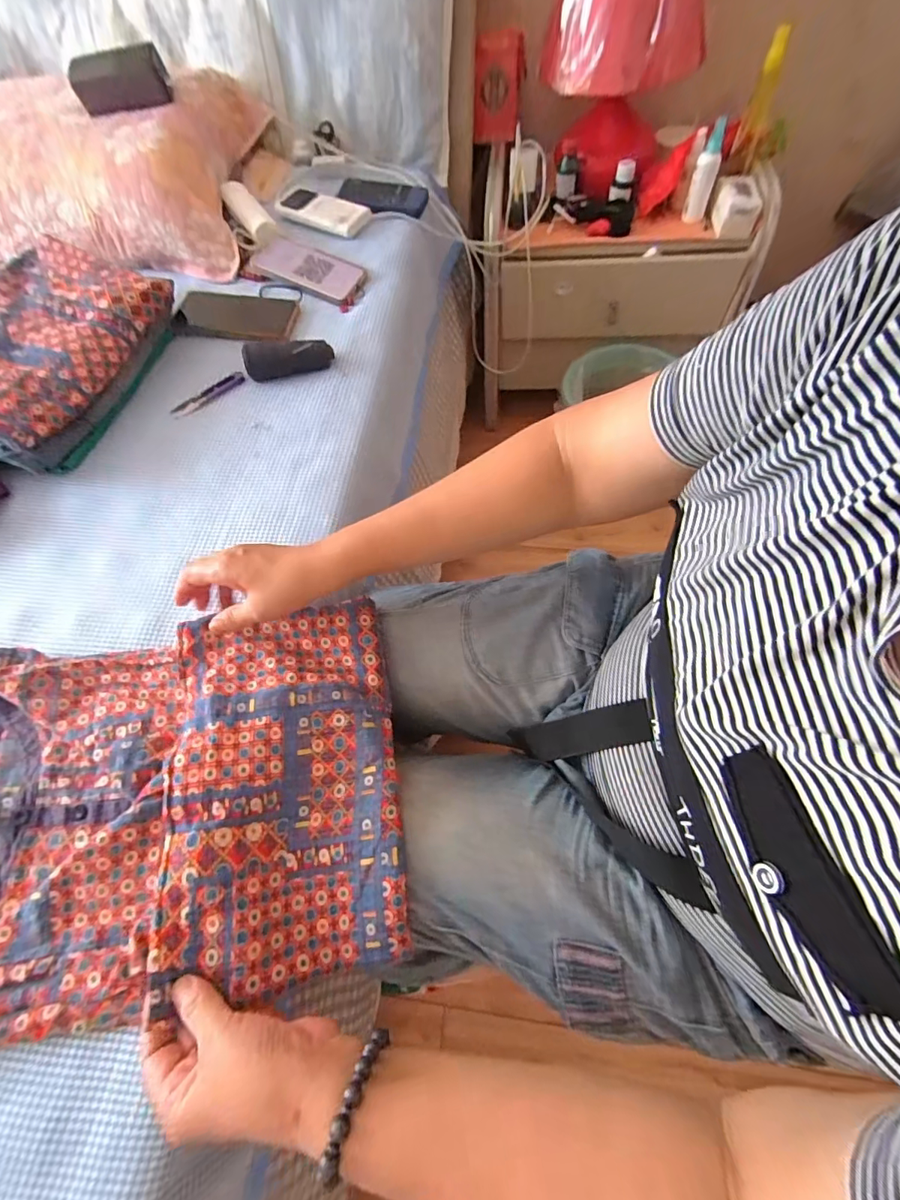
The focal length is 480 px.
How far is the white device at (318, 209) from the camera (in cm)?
76.9
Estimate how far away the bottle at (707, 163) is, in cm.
82.2
